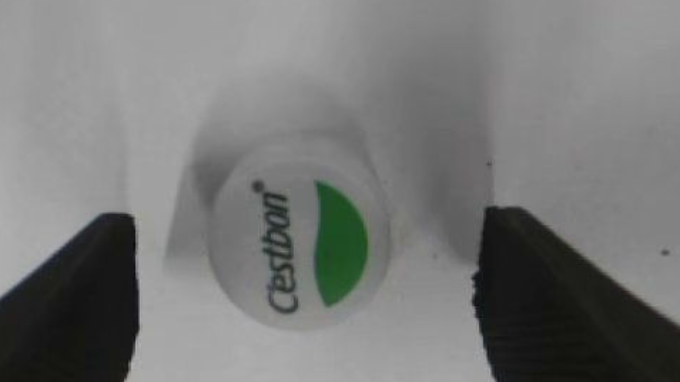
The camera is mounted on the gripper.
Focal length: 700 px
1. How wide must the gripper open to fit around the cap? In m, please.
I'd say 0.029 m.
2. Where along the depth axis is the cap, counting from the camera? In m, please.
Approximately 0.109 m.
